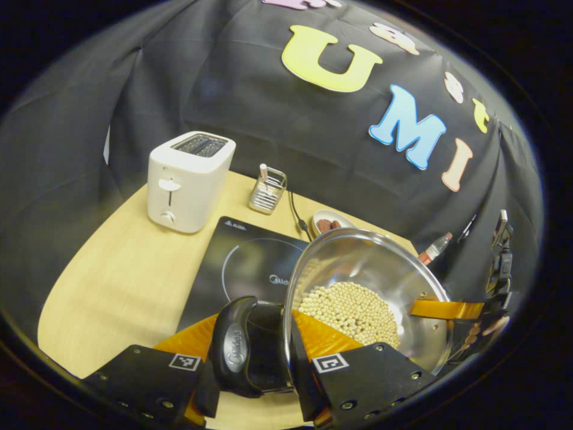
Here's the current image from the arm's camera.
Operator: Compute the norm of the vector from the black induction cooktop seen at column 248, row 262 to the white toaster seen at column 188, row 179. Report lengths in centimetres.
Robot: 19.2 cm.
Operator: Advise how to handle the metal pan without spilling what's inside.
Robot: Keep it level and move slowly.
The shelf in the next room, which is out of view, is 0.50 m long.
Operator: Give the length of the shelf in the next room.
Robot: 0.50 m
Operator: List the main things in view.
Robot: A white toaster, a black cooktop, a metal pan of pale round pieces, a small metal rack, a small plate and colourful letters on a black cloth are in view.
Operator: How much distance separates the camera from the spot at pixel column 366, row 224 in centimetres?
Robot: 82.5 cm.
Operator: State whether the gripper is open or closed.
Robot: The gripper is partly open, with its fingers on either side of a black handle.
